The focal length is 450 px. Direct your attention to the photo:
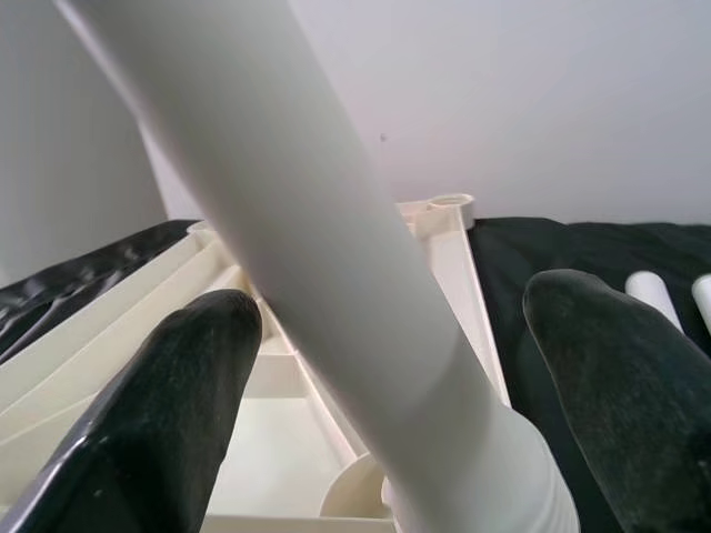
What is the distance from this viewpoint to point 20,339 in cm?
41.4

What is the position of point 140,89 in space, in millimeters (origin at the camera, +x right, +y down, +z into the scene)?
(-32, -26, 67)

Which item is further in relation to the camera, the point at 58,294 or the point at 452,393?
the point at 58,294

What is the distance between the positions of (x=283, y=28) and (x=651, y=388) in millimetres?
76

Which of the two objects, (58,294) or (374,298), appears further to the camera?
(58,294)

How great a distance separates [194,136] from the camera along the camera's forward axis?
69 mm

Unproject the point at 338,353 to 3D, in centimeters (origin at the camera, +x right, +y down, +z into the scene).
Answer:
(-0.3, 1.8, 8.5)

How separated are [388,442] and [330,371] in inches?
0.77

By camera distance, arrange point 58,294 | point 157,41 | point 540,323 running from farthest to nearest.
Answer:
1. point 58,294
2. point 540,323
3. point 157,41

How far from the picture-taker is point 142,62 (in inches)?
2.53

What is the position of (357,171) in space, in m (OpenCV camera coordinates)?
(0.000, -0.015, 0.078)

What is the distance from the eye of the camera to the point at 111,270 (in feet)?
1.894

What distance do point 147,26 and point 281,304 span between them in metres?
0.049

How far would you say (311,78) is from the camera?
7.3cm

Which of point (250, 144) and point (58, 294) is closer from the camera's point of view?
point (250, 144)

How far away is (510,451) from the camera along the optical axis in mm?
101

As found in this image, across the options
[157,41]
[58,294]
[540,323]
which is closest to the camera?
[157,41]

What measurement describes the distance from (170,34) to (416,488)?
3.70 inches

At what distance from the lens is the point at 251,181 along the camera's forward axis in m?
0.071

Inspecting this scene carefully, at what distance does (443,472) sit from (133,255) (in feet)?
2.144

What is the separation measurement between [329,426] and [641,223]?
17.02 inches

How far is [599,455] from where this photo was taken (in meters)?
0.071

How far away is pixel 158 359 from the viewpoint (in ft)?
0.223
